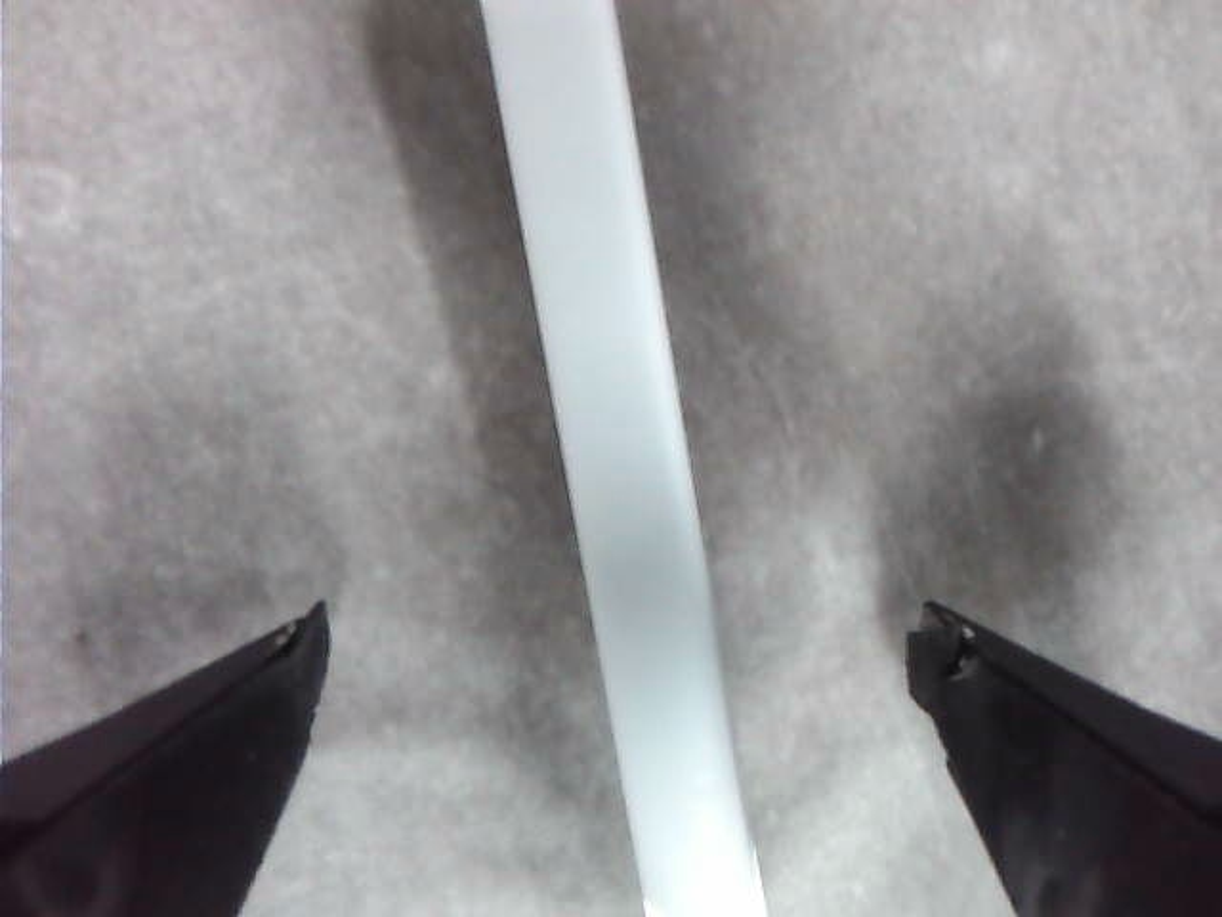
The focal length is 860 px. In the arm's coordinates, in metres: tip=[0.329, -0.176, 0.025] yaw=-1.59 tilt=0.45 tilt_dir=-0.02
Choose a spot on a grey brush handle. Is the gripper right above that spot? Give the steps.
Grey brush handle: at (621, 499)
Spot straight below the gripper: (625, 635)
Offset right in the image ~ 0.000 m
Offset up in the image ~ 0.020 m
Image right, in the arm's axes = (cos(yaw), sin(yaw)) = (cos(-1.59), sin(-1.59)) = (-0.019, -1.000)
Image up, in the arm's axes = (-sin(yaw), cos(yaw)) = (1.000, -0.019)
Move = offset right * image right + offset up * image up = 0.000 * (-0.019, -1.000) + 0.020 * (1.000, -0.019) = (0.020, 0.000) m
Goal = tip + move = (0.329, -0.176) + (0.020, 0.000) = (0.349, -0.176) m
Length of the move = sqrt(0.020**2 + 0.000**2) = 0.02000 m
Lined up (within 0.02 m)? 0.02000 >= 0.02, so no
